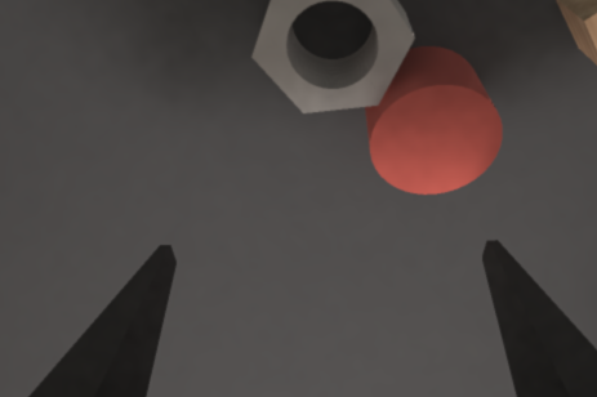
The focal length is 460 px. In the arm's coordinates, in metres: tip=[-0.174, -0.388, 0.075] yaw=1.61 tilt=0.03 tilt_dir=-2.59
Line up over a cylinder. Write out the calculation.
Cylinder: at (433, 124)
Spot straight below the gripper: (330, 154)
Offset right in the picture ≈ 0.030 m
Offset up in the picture ≈ 0.030 m
Picture right, in the arm's axes = (cos(yaw), sin(yaw)) = (cos(1.61), sin(1.61)) = (-0.039, 0.999)
Picture up, in the arm's axes = (-sin(yaw), cos(yaw)) = (-0.999, -0.039)
Move = offset right * picture right + offset up * picture up = 0.030 * (-0.039, 0.999) + 0.030 * (-0.999, -0.039) = (-0.031, 0.029) m
Target = tip + move = (-0.174, -0.388) + (-0.031, 0.029) = (-0.205, -0.359) m
Length of the move = sqrt((-0.031)^2 + 0.029^2) = 0.042 m
Lined up before moving (within 0.02 m)? 0.042 >= 0.02, so no
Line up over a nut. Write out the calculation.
Nut: at (351, 71)
Spot straight below the gripper: (330, 154)
Offset right in the picture ≈ 0.007 m
Offset up in the picture ≈ 0.039 m
Picture right, in the arm's axes = (cos(yaw), sin(yaw)) = (cos(1.61), sin(1.61)) = (-0.039, 0.999)
Picture up, in the arm's axes = (-sin(yaw), cos(yaw)) = (-0.999, -0.039)
Move = offset right * picture right + offset up * picture up = 0.007 * (-0.039, 0.999) + 0.039 * (-0.999, -0.039) = (-0.039, 0.005) m
Target = tip + move = (-0.174, -0.388) + (-0.039, 0.005) = (-0.213, -0.383) m
Length of the move = sqrt((-0.039)^2 + 0.005^2) = 0.039 m
Lined up before moving (within 0.02 m)? 0.039 >= 0.02, so no
